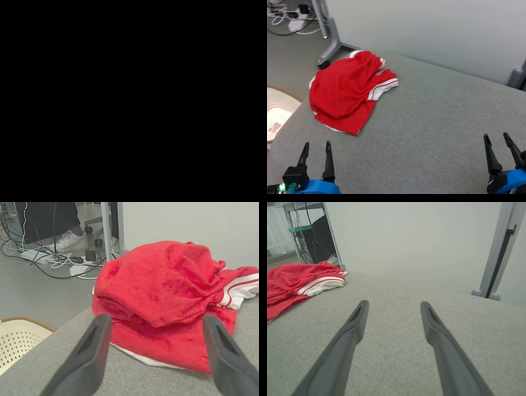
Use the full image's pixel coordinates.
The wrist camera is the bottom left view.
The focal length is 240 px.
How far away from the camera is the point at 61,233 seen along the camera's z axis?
1.679m

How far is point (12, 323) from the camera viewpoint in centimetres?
75.8

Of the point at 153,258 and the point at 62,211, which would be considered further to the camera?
the point at 62,211

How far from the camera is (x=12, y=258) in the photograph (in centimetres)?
171.9

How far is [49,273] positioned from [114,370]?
129.3 centimetres

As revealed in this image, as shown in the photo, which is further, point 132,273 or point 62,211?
point 62,211

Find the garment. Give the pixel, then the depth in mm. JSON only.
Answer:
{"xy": [165, 298], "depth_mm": 266}

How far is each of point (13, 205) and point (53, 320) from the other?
1153mm

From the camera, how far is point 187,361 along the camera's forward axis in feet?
0.756

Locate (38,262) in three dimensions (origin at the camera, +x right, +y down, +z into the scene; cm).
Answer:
(-56.3, -22.6, 158.6)

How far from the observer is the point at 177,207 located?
819mm

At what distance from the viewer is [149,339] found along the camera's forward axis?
26.5 cm

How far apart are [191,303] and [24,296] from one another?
1145mm

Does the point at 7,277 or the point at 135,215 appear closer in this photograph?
the point at 135,215

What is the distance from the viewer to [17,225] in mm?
1841

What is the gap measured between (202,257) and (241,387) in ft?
1.032

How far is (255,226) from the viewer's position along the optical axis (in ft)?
2.262

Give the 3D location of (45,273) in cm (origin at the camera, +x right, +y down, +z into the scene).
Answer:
(-47.0, -14.3, 144.3)
